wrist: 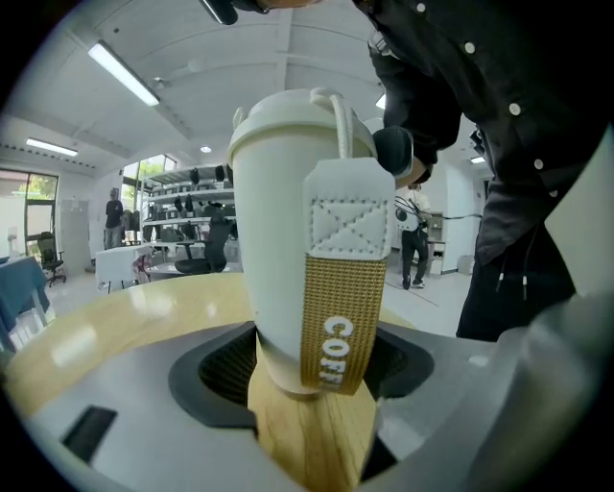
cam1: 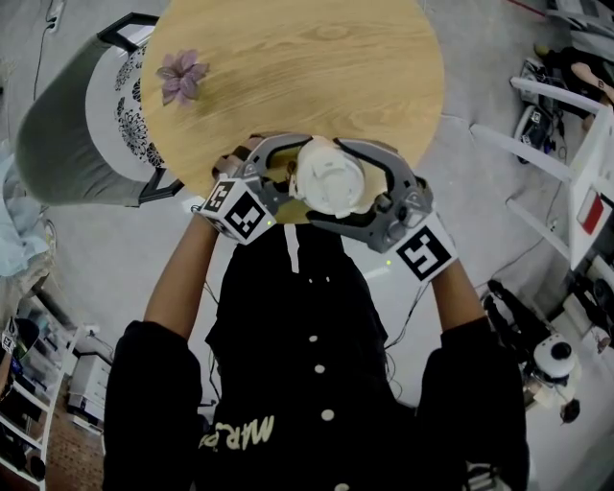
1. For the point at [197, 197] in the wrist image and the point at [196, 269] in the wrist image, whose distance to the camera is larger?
The point at [197, 197] in the wrist image.
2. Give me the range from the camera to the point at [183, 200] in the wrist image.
1.88 metres.
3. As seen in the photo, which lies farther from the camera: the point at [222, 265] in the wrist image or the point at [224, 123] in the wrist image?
The point at [224, 123] in the wrist image.
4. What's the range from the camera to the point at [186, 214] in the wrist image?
1.97 metres.
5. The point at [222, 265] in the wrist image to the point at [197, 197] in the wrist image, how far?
1.43 metres.
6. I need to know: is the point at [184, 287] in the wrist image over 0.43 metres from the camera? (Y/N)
N.
